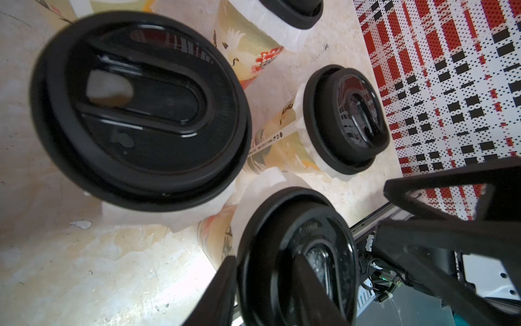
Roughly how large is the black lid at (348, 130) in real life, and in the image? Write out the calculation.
Physical span ≈ 8.5 cm
Edges: (325, 67), (363, 170)
Span in the image = √((363 − 325)² + (170 − 67)²) = 110 px
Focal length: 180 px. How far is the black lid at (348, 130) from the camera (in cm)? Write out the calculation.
Distance from the camera = focal length × physical span ÷ span in the image = 180 × 8.5 ÷ 110 = 13.9 cm
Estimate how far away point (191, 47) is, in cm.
8.3
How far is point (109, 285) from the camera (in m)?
0.193
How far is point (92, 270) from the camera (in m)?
0.189
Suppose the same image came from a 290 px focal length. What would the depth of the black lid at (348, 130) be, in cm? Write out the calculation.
Distance from the camera = focal length × physical span ÷ span in the image = 290 × 8.5 ÷ 110 = 22.4 cm
